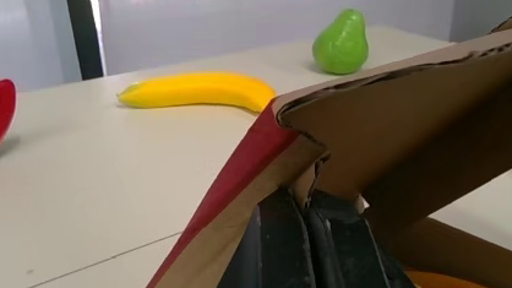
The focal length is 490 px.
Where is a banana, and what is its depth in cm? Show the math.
Location: (229, 88)
Endpoints: (128, 87), (275, 93)
Apparent size = sqrt((275 - 128)**2 + (93 - 87)**2) = 147 px
Real size ~ 17.2 cm
Distance = focal length * real size / apparent size = 490 * 17.2 / 147 = 57.3 cm
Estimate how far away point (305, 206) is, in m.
0.083
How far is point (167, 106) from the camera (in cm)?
57.4
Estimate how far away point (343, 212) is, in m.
0.079
